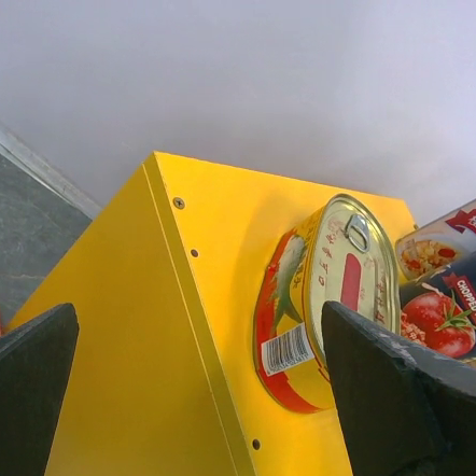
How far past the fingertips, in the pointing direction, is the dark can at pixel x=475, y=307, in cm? 7.1 cm
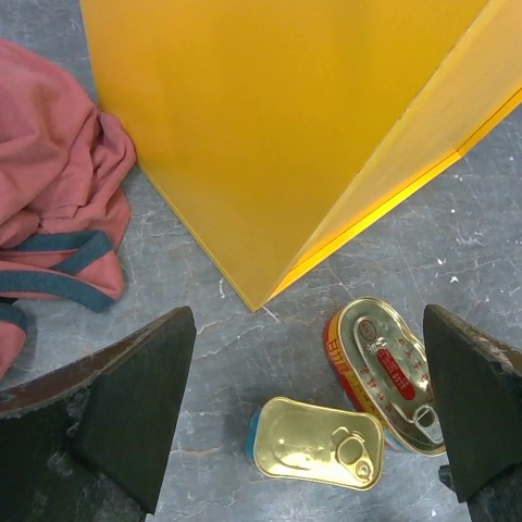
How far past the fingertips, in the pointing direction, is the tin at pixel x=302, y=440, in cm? 1.6 cm
